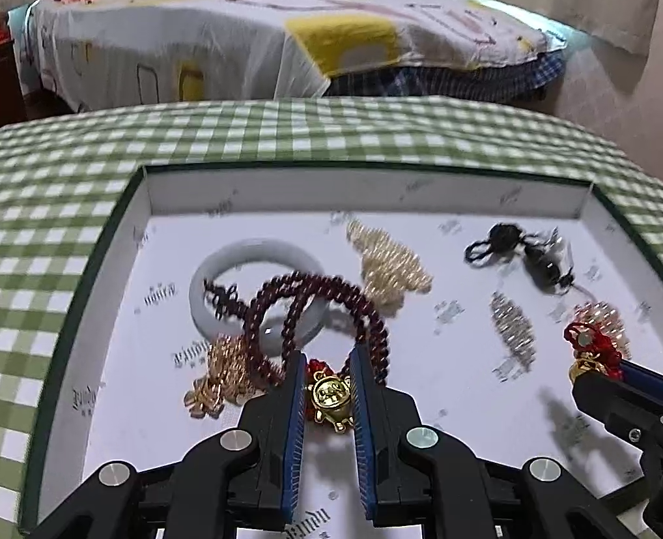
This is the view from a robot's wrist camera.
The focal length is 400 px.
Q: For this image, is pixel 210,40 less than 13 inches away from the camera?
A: no
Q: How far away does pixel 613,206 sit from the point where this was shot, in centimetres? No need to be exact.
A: ~24 centimetres
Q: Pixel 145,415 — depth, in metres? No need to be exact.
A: ~0.14 metres
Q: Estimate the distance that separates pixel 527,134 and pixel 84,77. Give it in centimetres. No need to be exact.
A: ~117 centimetres
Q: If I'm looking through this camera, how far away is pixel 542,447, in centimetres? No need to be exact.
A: ~15 centimetres
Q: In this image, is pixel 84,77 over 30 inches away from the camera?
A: yes
